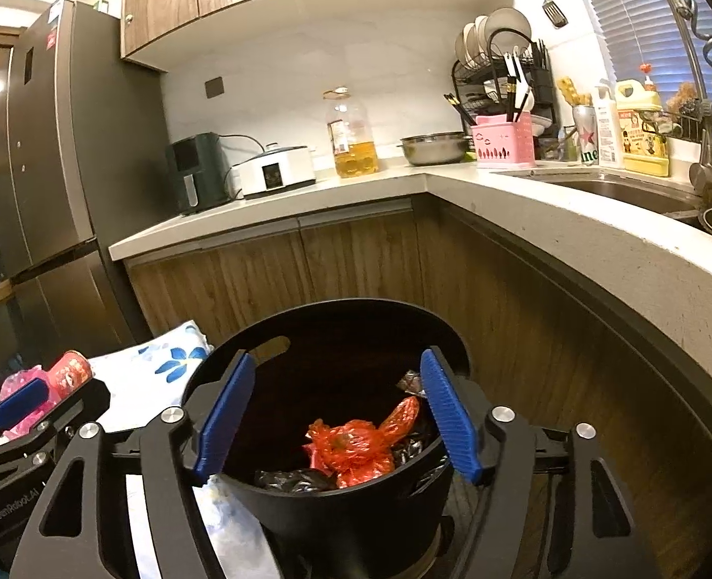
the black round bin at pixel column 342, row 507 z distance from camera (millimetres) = 131
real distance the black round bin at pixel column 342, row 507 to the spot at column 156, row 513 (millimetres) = 118
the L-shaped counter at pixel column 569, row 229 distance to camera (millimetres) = 201
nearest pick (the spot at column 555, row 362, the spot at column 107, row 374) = spot at column 555, row 362
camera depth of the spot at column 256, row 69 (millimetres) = 1033
